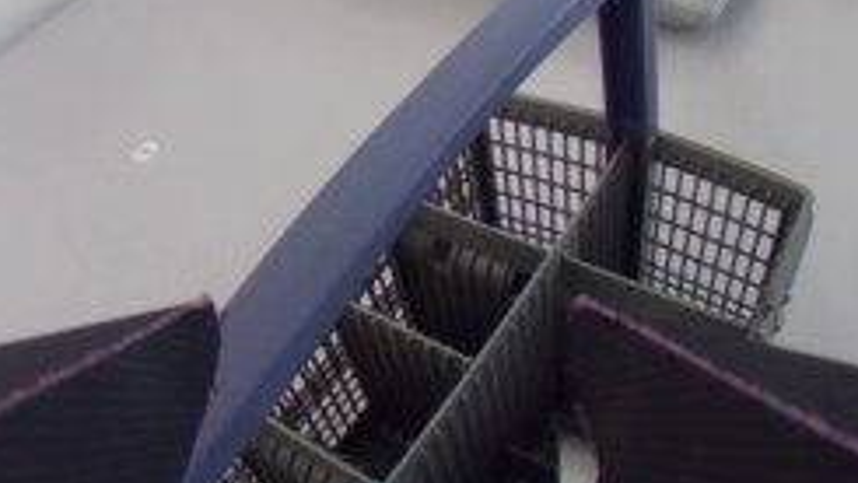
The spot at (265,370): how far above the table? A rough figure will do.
roughly 21 cm
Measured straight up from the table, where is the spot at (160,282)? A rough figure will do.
roughly 0 cm
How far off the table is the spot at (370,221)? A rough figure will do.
roughly 22 cm
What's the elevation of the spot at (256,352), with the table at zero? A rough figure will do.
roughly 21 cm
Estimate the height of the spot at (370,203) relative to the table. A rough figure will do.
roughly 22 cm
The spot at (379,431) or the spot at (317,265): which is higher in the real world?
the spot at (317,265)
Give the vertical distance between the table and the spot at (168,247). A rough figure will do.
roughly 0 cm
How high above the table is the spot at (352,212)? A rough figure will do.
roughly 22 cm
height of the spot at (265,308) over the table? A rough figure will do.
roughly 22 cm
